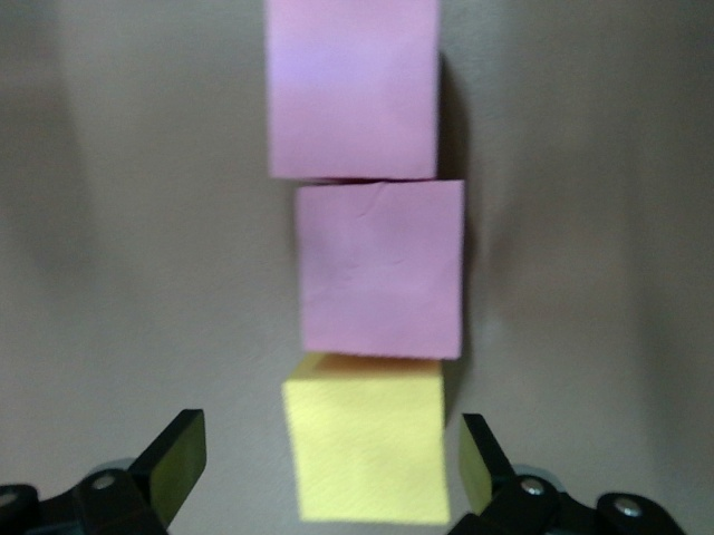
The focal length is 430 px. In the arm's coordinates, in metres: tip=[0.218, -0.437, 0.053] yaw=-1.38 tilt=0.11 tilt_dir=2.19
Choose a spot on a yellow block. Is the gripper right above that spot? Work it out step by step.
Yellow block: at (365, 415)
Spot straight below the gripper: (334, 433)
Error right in the image ≈ 0.013 m
Error up in the image ≈ 0.009 m
Image right, in the arm's axes = (cos(yaw), sin(yaw)) = (cos(-1.38), sin(-1.38)) = (0.190, -0.982)
Image up, in the arm's axes = (-sin(yaw), cos(yaw)) = (0.982, 0.190)
Move = error right × image right + error up × image up = 0.013 × (0.190, -0.982) + 0.009 × (0.982, 0.190) = (0.011, -0.011) m
Goal = tip + move = (0.218, -0.437) + (0.011, -0.011) = (0.229, -0.448) m
Distance to move = √(0.011² + (-0.011)²) = 0.016 m
Lined up (within 0.02 m)? 0.016 < 0.02, so yes
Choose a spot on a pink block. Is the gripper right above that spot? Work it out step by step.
Pink block: at (353, 64)
Spot straight below the gripper: (334, 433)
Error right in the image ≈ 0.011 m
Error up in the image ≈ 0.134 m
Image right, in the arm's axes = (cos(yaw), sin(yaw)) = (cos(-1.38), sin(-1.38)) = (0.190, -0.982)
Image up, in the arm's axes = (-sin(yaw), cos(yaw)) = (0.982, 0.190)
Move = error right × image right + error up × image up = 0.011 × (0.190, -0.982) + 0.134 × (0.982, 0.190) = (0.134, 0.015) m
Goal = tip + move = (0.218, -0.437) + (0.134, 0.015) = (0.352, -0.422) m
Distance to move = √(0.134² + 0.015²) = 0.135 m
Lined up (within 0.02 m)? 0.135 ≥ 0.02, so no
